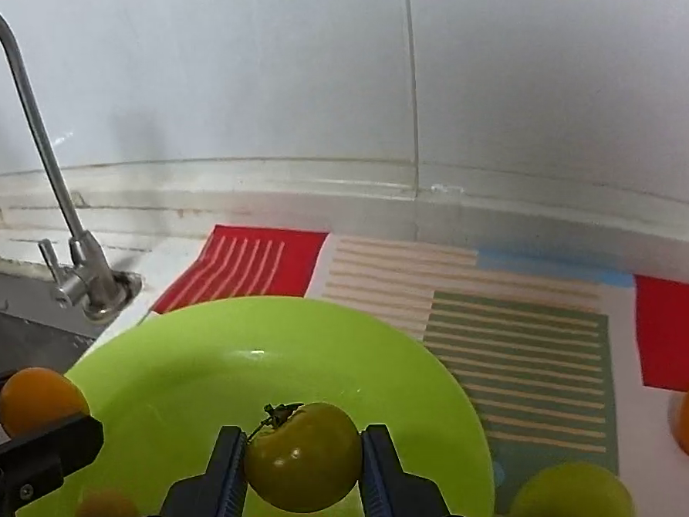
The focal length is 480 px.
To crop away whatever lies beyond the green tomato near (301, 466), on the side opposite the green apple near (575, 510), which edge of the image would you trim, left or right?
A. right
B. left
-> B
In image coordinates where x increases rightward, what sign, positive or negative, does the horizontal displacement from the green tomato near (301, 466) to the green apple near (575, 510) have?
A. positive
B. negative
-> A
